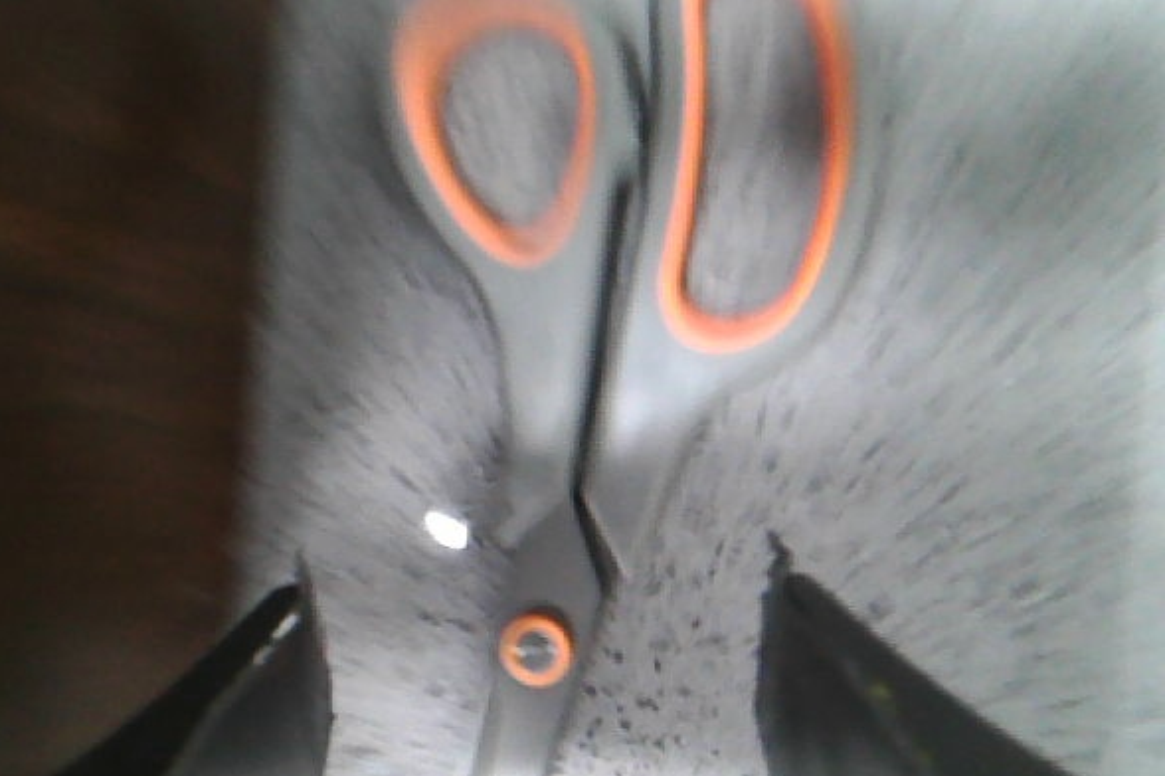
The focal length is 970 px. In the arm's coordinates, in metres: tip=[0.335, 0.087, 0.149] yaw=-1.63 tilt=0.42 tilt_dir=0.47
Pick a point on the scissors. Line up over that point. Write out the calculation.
Scissors: at (560, 428)
Going straight down, the gripper lands at: (597, 584)
Error right in the image ≈ -0.005 m
Error up in the image ≈ 0.026 m
Image right, in the arm's axes = (cos(yaw), sin(yaw)) = (cos(-1.63), sin(-1.63)) = (-0.059, -0.998)
Image up, in the arm's axes = (-sin(yaw), cos(yaw)) = (0.998, -0.059)
Move = error right × image right + error up × image up = -0.005 × (-0.059, -0.998) + 0.026 × (0.998, -0.059) = (0.026, 0.003) m
Target = tip + move = (0.335, 0.087) + (0.026, 0.003) = (0.361, 0.090) m
Length of the move = √(0.026² + 0.003²) = 0.026 m
Lined up to begin with (within 0.02 m)? 0.026 ≥ 0.02, so no
